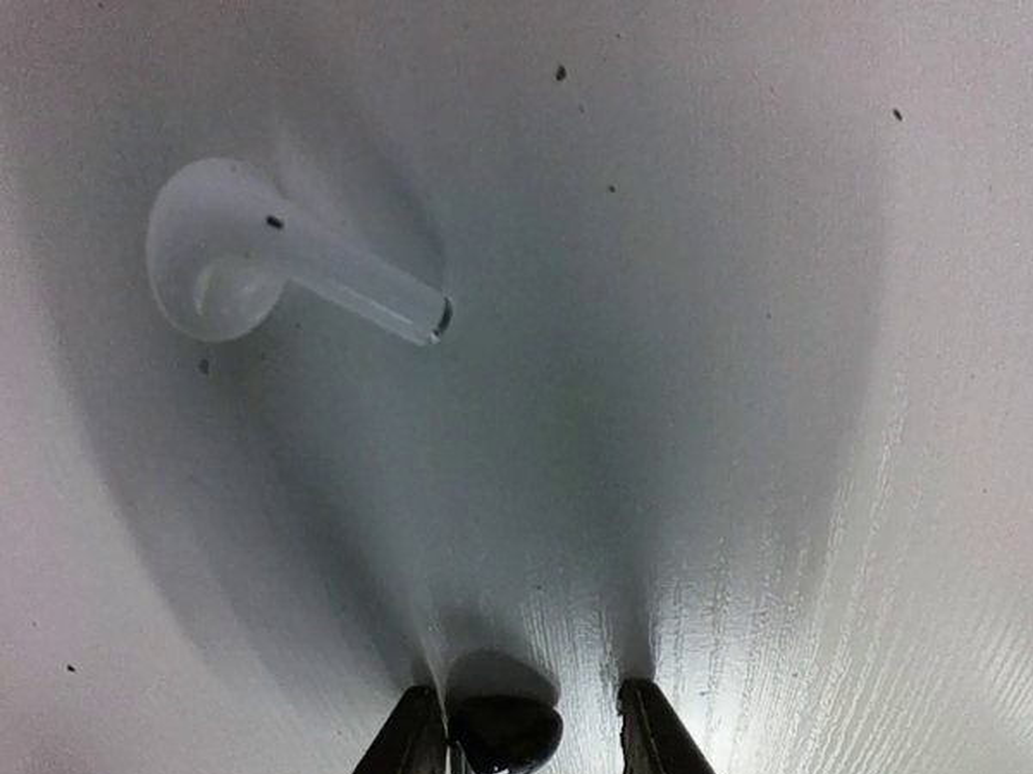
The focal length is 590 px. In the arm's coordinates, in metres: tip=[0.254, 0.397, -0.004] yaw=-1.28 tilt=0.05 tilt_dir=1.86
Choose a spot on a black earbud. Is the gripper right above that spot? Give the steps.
Black earbud: pixel (505, 735)
Going straight down, the gripper lands at: (535, 715)
Gap right in the image ≈ -0.005 m
Gap up in the image ≈ 0.001 m
Image right, in the arm's axes = (cos(yaw), sin(yaw)) = (cos(-1.28), sin(-1.28)) = (0.287, -0.958)
Image up, in the arm's axes = (-sin(yaw), cos(yaw)) = (0.958, 0.287)
Move = gap right × image right + gap up × image up = -0.005 × (0.287, -0.958) + 0.001 × (0.958, 0.287) = (0.000, 0.005) m
New position = tip + move = (0.254, 0.397) + (0.000, 0.005) = (0.254, 0.402) m
Distance to move = √(0.000² + 0.005²) = 0.005 m
Lined up (within 0.02 m)? 0.005 < 0.02, so yes
